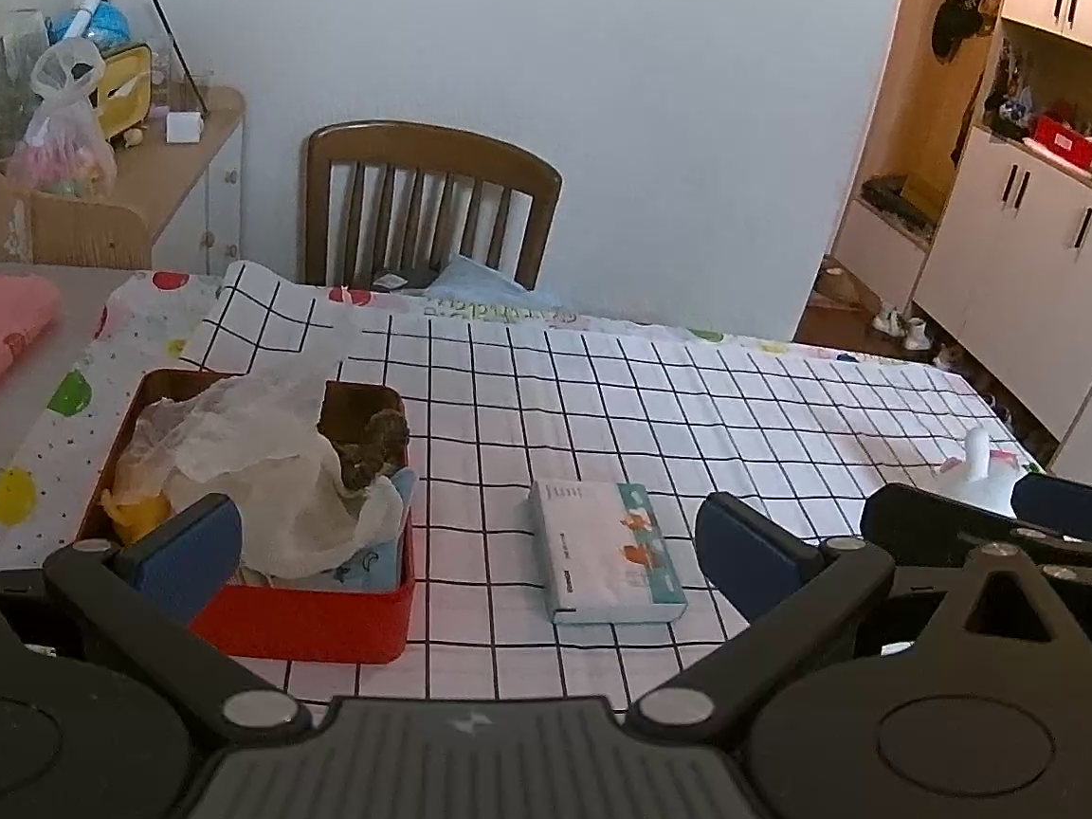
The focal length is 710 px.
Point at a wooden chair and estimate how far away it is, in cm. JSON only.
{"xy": [430, 202], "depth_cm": 130.9}
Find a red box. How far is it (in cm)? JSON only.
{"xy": [298, 614], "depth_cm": 33.5}
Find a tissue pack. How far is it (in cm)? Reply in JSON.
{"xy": [606, 553], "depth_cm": 43.6}
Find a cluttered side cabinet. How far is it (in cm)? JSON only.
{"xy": [182, 168], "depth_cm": 91.0}
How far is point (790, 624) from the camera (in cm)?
7.0
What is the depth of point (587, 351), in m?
0.691
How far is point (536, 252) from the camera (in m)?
1.248
